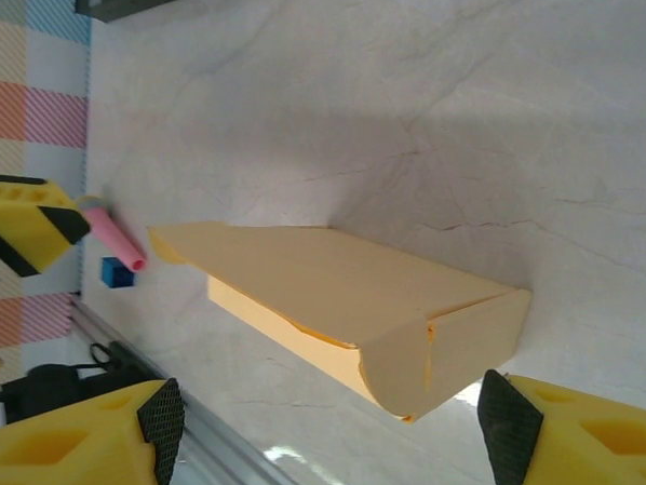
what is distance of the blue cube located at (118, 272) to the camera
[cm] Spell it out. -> Fifty-six centimetres
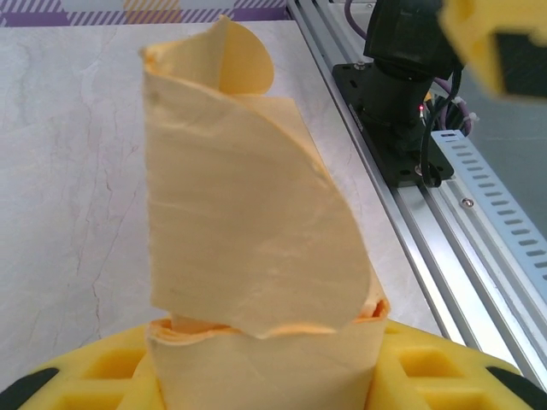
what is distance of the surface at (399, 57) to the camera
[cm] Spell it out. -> Twenty-eight centimetres
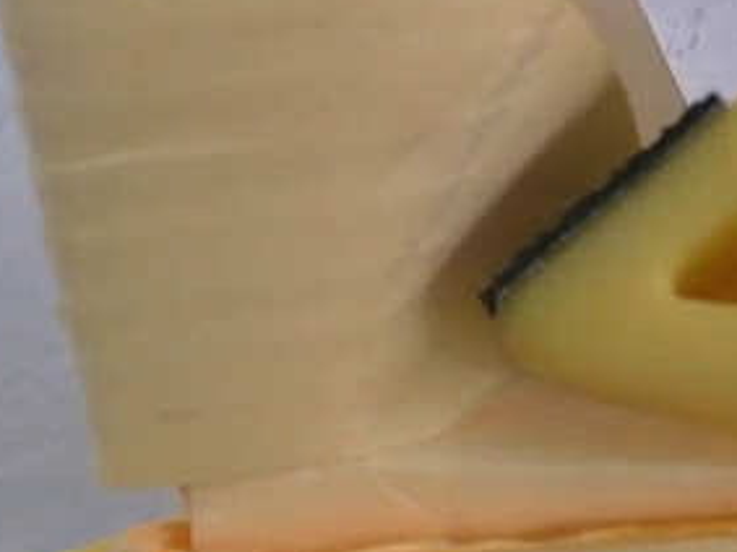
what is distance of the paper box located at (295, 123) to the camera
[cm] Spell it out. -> Five centimetres
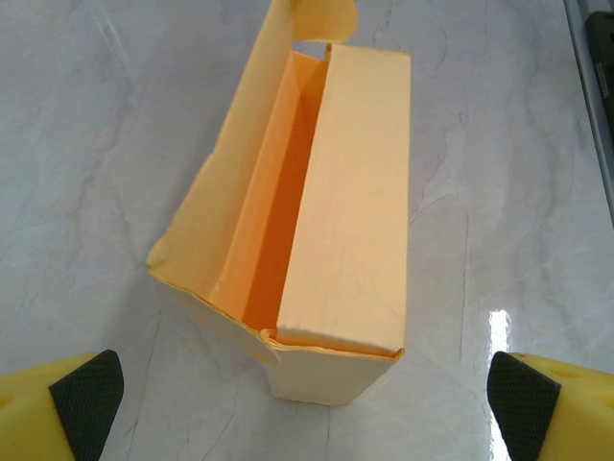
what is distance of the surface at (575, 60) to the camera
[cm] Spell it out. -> Thirty-four centimetres
